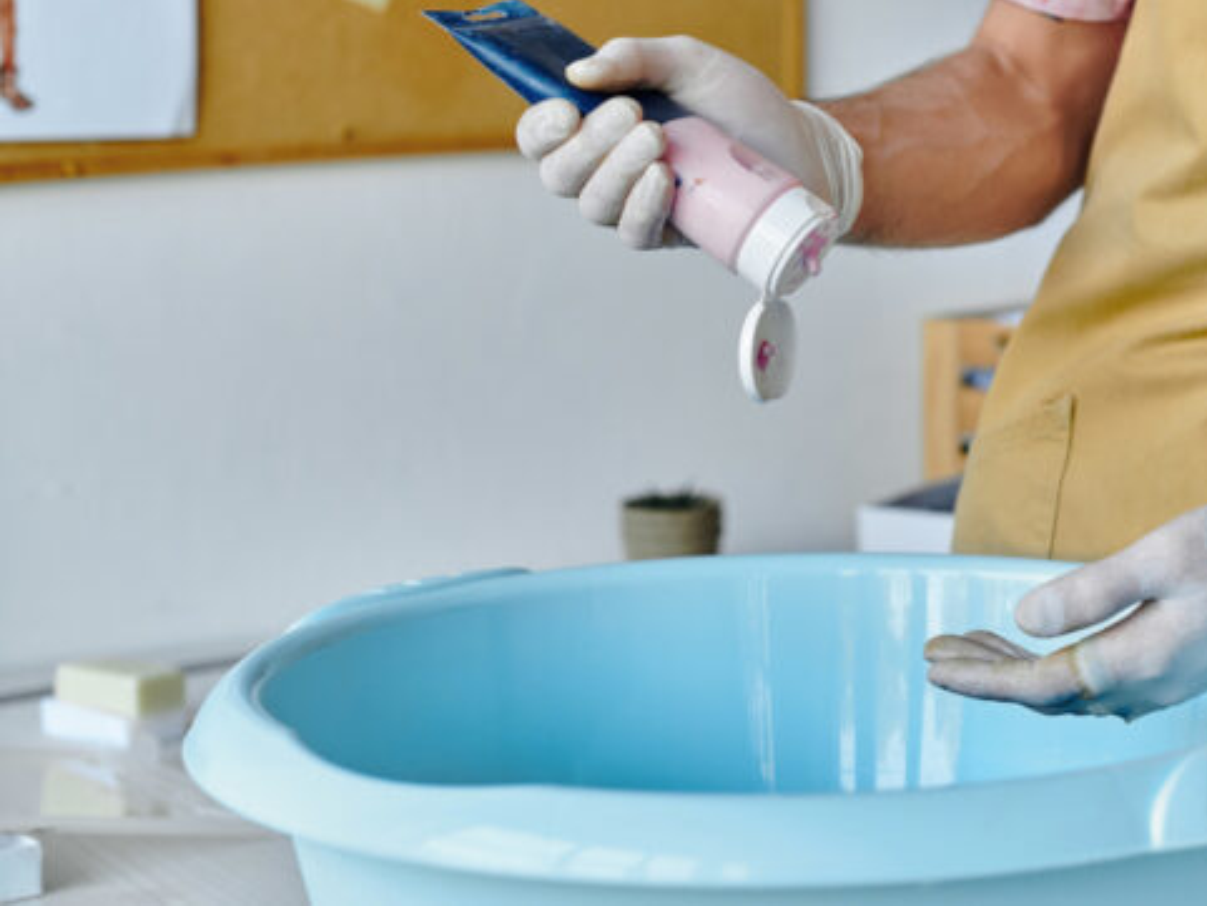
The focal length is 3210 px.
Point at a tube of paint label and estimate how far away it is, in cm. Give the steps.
Location: (696, 151)
Endpoints: (430, 16), (816, 262)
Apparent span = √((816 − 430)² + (262 − 16)²) = 458 px
True span ≈ 20.6 cm
Distance from the camera = focal length × true span / apparent span = 3210 × 20.6 / 458 = 144.4 cm
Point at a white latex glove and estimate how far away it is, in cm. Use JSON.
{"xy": [1188, 606], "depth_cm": 133.9}
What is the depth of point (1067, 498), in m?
1.72
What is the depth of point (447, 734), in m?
1.43
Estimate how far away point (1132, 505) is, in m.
1.68
